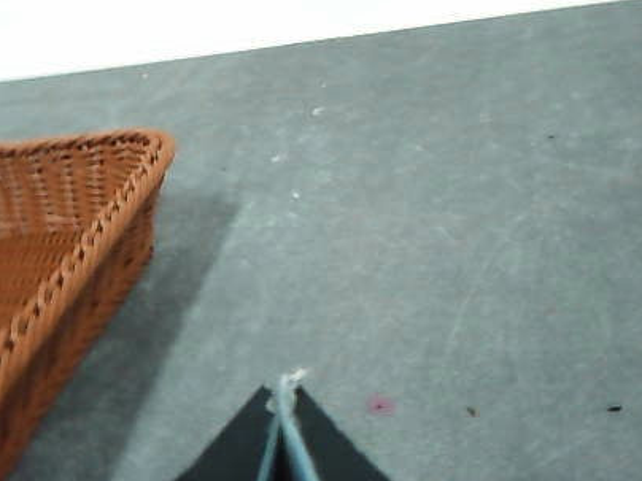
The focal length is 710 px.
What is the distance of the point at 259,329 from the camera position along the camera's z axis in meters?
0.347

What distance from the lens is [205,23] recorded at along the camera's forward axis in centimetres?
72.6

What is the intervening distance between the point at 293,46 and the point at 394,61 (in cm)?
13.2

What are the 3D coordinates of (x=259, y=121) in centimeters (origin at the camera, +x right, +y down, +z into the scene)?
(-4.9, -9.6, 57.5)

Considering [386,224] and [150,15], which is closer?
[386,224]

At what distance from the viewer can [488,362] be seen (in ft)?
1.002

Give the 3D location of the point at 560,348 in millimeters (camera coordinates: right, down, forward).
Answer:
(101, 46, 307)

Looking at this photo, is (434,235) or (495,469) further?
(434,235)

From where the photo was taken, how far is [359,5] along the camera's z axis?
27.60 inches

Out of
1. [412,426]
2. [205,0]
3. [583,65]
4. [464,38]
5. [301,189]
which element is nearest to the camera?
[412,426]

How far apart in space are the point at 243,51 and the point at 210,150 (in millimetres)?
233

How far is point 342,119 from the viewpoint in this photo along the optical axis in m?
0.552

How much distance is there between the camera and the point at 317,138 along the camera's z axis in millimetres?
529

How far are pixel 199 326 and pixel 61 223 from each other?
0.466 ft

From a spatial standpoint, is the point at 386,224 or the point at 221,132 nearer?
the point at 386,224

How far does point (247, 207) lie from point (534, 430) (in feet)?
0.796

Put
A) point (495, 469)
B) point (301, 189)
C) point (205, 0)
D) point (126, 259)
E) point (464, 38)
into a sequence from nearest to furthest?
point (495, 469) → point (126, 259) → point (301, 189) → point (464, 38) → point (205, 0)

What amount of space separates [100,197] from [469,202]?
21.9cm

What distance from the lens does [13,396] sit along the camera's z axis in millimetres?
268

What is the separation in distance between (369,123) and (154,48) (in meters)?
0.316

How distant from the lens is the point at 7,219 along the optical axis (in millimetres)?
446

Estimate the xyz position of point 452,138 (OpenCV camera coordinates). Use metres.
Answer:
(0.088, -0.069, 0.492)

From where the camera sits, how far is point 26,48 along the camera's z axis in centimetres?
76.0
